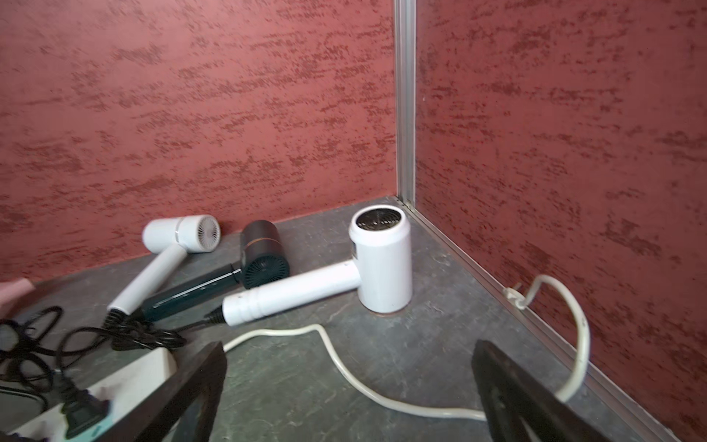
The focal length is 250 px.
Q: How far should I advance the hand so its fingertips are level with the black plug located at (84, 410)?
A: About 6 cm.
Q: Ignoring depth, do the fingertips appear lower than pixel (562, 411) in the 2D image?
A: No.
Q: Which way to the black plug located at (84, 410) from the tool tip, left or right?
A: The answer is left.
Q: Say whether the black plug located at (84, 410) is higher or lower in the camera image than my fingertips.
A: In the camera image, the black plug located at (84, 410) appears lower than the fingertips.
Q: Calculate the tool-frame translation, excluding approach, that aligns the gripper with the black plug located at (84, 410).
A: Shift 23 cm to the left and 15 cm down.
